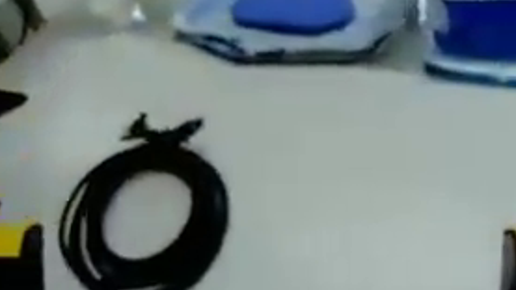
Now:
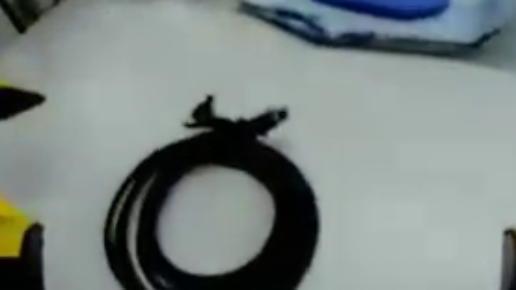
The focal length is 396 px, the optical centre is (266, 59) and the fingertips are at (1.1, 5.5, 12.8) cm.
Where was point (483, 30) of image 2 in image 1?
[376, 36]
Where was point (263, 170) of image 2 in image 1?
[185, 171]
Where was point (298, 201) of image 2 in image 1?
[211, 194]
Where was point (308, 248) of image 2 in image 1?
[218, 234]
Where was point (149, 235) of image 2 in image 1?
[97, 232]
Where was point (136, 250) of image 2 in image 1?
[86, 244]
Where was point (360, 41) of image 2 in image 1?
[274, 58]
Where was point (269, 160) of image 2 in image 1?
[190, 163]
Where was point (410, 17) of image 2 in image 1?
[318, 32]
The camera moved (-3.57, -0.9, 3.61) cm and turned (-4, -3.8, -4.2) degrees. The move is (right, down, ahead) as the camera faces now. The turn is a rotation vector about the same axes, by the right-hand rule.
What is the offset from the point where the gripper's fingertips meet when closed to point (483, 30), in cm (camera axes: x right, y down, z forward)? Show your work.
In image 1: (376, 36)
Lens distortion: too large to triangulate
Depth by eye ≈ 20.1 cm
Right of the camera ≈ 12.3 cm
Down from the camera ≈ -1.7 cm
From the fingertips = (right, down, depth) − fingertips = (12.3, -1.7, 20.1) − (1.1, 5.5, 12.8) = (11.2, -7.2, 7.3) cm
Between the fingers? no
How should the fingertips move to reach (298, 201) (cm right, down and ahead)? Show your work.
In image 1: (211, 194)
Lens distortion: too large to triangulate
Depth by eye ≈ 17.3 cm
Right of the camera ≈ 1.5 cm
Down from the camera ≈ 6.5 cm
From the fingertips = (right, down, depth) − fingertips = (1.5, 6.5, 17.3) − (1.1, 5.5, 12.8) = (0.4, 1.0, 4.5) cm
Between the fingers? no
